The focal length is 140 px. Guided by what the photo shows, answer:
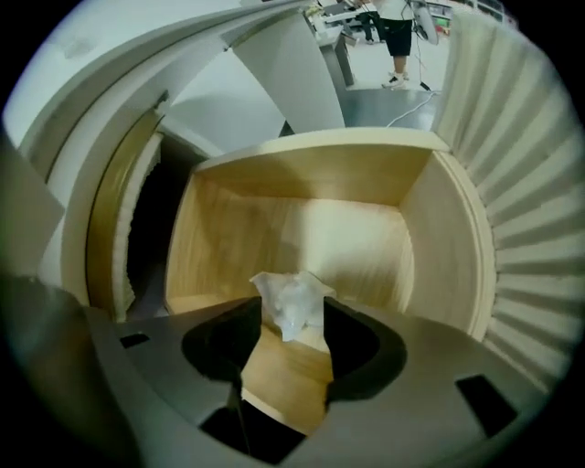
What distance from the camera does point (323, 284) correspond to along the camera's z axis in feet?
0.536

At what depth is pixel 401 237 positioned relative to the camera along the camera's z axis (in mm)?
131

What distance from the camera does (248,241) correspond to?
230 millimetres

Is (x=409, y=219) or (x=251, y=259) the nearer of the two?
(x=409, y=219)

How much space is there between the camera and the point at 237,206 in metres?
0.249

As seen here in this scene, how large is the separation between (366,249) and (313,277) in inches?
2.88

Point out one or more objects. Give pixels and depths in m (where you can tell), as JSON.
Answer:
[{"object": "drawer", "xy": [302, 233], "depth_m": 0.189}, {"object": "wad", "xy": [292, 297]}]

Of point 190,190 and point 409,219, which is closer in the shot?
point 409,219

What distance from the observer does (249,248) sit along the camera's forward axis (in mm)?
227

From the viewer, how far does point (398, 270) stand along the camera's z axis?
5.08 inches

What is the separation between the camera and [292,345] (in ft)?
0.496

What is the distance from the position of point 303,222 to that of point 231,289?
0.180 metres

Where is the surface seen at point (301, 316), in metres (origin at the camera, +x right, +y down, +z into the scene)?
(0.010, 0.103, 0.153)

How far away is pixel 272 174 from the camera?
143mm

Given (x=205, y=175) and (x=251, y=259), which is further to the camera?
(x=251, y=259)

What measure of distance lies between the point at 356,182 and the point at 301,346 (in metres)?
0.208

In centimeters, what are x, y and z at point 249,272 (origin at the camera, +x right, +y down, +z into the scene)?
(-7.2, 6.8, 22.0)

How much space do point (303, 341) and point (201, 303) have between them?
0.173m
